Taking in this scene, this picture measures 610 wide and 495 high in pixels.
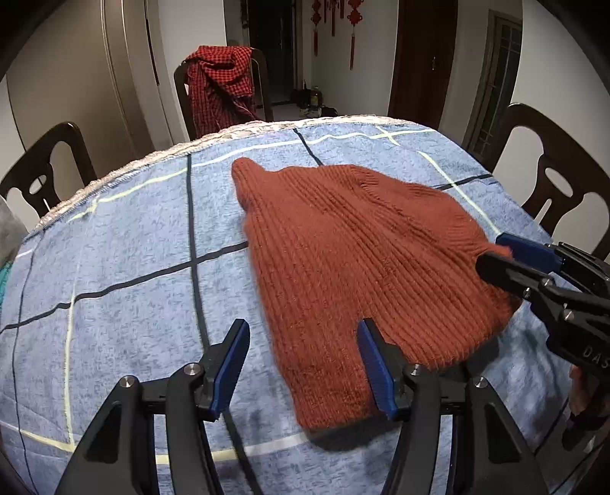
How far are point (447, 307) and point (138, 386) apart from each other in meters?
0.161

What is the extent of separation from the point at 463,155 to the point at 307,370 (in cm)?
40.8

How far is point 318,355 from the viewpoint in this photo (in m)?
0.107

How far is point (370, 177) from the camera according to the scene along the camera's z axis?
20.4cm

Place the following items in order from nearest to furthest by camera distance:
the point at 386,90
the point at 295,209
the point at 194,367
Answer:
1. the point at 194,367
2. the point at 295,209
3. the point at 386,90

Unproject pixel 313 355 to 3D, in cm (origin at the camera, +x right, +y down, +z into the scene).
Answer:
(0.6, 4.6, 10.7)

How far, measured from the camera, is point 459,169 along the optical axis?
0.274 m

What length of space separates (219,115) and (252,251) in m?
0.925

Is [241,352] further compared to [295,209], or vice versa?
[295,209]

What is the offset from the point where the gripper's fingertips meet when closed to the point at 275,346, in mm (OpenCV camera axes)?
(-13, 8, -18)

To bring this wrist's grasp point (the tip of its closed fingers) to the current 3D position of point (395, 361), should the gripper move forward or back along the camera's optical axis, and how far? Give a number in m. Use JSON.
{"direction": "back", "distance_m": 0.051}

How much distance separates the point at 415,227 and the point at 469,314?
0.246 ft

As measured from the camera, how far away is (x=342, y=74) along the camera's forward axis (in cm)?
189.2

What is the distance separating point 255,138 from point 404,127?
28.0cm

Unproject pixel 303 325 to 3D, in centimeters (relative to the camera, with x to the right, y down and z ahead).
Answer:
(0.1, 3.3, 11.5)

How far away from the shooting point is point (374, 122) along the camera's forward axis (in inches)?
14.51

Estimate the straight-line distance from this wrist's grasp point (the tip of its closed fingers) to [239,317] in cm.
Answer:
5.1

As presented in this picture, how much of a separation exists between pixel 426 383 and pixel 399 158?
308mm

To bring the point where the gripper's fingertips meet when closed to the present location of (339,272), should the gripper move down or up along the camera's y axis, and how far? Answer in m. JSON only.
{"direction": "up", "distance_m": 0.028}

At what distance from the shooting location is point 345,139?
31.4 centimetres

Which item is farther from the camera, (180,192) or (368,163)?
(368,163)

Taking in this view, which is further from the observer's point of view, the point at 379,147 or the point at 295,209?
the point at 379,147

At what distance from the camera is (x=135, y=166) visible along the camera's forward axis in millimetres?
279

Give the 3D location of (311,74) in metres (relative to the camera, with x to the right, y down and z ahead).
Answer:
(0.134, -2.447, 2.346)

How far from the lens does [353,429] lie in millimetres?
112

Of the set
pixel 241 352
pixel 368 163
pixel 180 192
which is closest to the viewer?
pixel 241 352

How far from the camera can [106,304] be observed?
0.527 ft
